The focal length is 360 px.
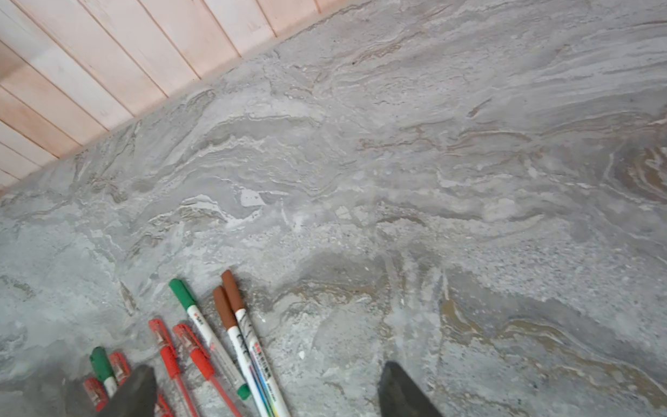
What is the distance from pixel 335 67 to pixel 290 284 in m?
0.24

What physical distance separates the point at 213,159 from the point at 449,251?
288 mm

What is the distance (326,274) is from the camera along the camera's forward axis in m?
0.33

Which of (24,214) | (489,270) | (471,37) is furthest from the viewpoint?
(24,214)

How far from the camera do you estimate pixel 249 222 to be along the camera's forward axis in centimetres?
38.3

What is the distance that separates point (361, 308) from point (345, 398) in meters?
0.06

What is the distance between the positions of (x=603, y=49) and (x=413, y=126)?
0.15 metres

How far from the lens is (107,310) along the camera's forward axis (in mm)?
400

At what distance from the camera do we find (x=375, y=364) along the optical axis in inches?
11.55

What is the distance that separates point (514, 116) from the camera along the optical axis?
1.101ft

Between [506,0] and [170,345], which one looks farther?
[506,0]

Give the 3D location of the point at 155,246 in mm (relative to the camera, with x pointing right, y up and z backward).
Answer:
(-218, -44, -414)

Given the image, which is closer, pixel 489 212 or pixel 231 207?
pixel 489 212

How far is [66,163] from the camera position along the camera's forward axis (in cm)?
56.4

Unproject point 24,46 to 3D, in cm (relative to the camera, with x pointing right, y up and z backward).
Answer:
(-45.5, 22.3, -44.2)

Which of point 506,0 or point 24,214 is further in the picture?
point 24,214

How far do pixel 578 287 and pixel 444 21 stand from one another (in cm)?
26.8

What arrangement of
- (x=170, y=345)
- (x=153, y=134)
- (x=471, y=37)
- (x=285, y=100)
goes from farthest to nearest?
1. (x=153, y=134)
2. (x=285, y=100)
3. (x=471, y=37)
4. (x=170, y=345)

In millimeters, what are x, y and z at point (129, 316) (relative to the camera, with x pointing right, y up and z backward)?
(-233, -116, -386)

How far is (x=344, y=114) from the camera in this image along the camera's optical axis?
39.6cm

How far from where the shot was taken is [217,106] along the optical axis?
478mm

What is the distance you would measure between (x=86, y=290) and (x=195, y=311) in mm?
197

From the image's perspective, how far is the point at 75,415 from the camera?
0.36m
